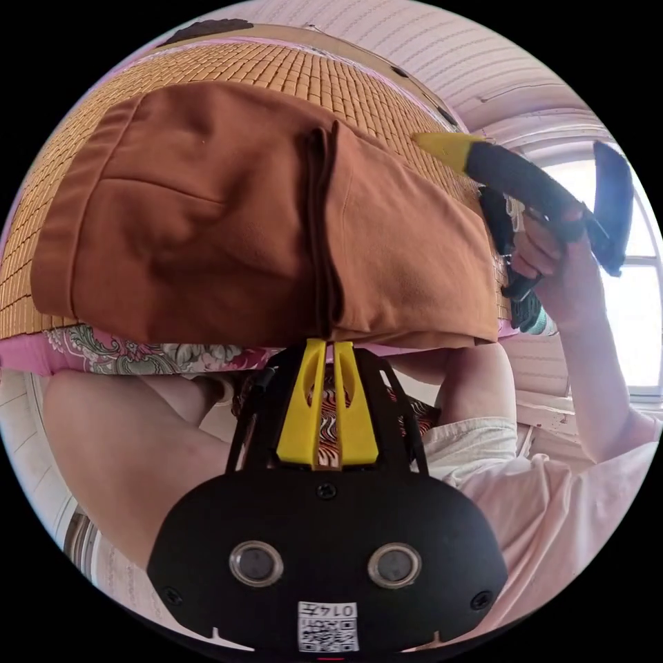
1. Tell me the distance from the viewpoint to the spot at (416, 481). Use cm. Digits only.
4.7
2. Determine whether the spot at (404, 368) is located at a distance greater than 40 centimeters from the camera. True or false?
True
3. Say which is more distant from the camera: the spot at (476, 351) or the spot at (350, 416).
spot at (476, 351)
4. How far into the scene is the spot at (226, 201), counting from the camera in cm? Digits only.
11.1
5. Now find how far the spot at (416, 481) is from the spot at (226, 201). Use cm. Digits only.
19.2
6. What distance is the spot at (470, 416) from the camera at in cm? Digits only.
29.8
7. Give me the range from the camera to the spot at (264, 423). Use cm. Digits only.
7.0
